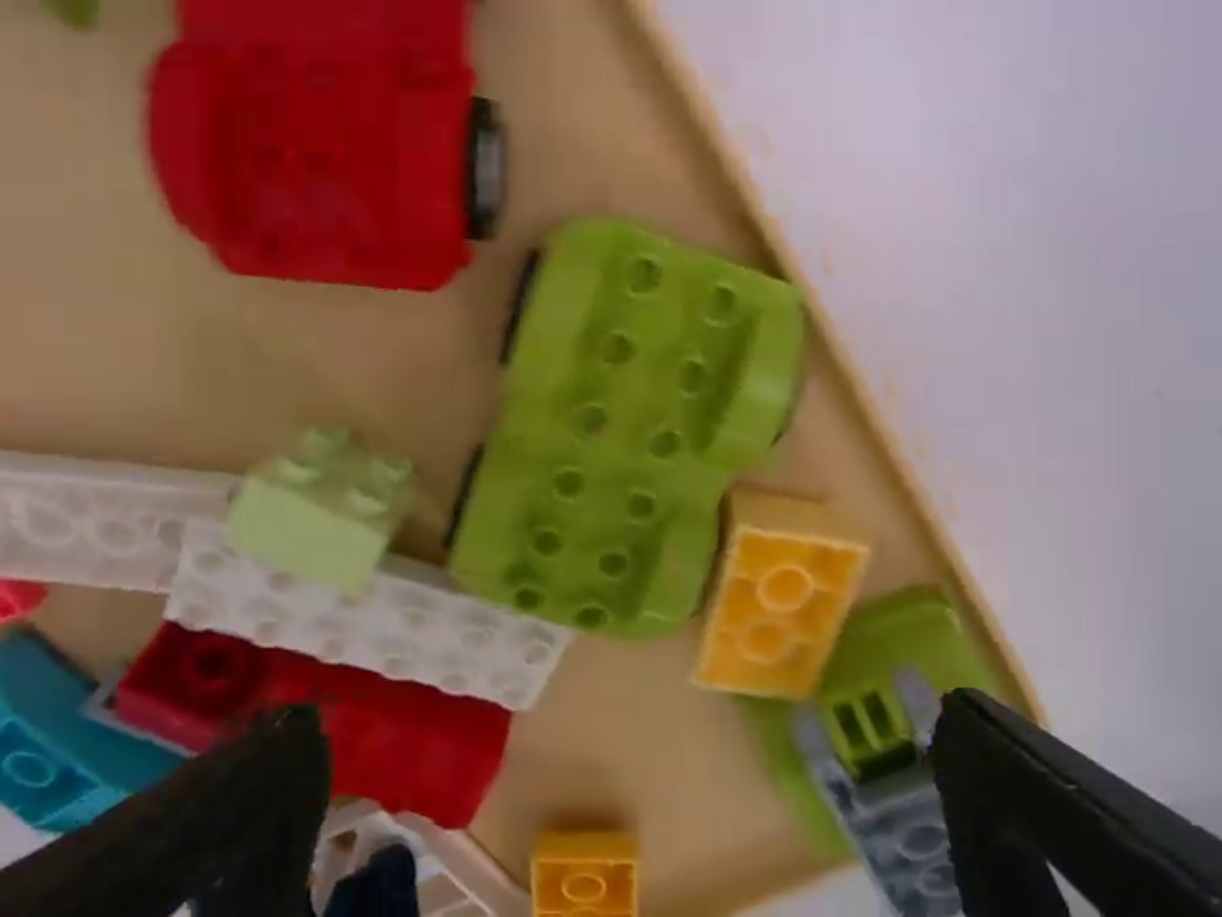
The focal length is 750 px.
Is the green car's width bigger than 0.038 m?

yep

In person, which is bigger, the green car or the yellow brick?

the green car

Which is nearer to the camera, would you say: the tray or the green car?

the green car

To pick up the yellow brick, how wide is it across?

0.033 m

